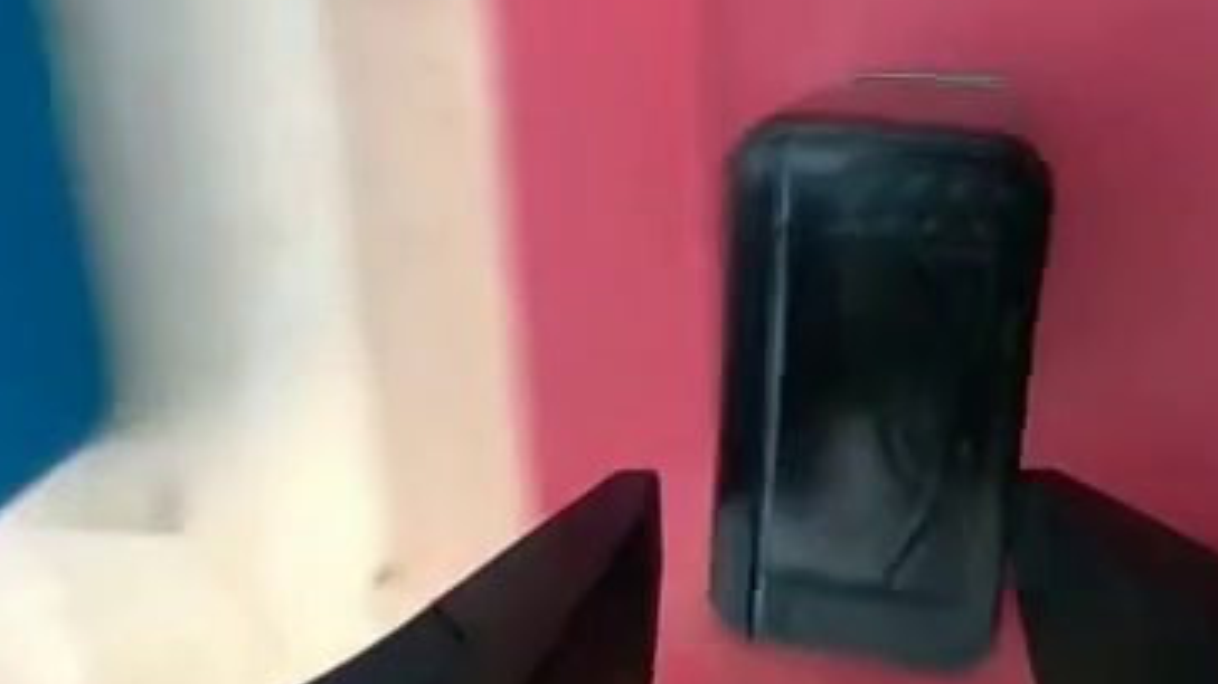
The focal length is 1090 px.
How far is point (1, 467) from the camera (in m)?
0.19
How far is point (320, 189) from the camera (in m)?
0.20
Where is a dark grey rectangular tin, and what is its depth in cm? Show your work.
Position in the image: (880, 387)
Endpoints: (722, 364), (1027, 375)
Apparent size = √((1027 - 722)² + (375 - 364)²) = 305 px
Real size ≈ 2.9 cm
Distance from the camera = focal length × real size / apparent size = 1090 × 2.9 / 305 = 10.4 cm
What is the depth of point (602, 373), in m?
0.20
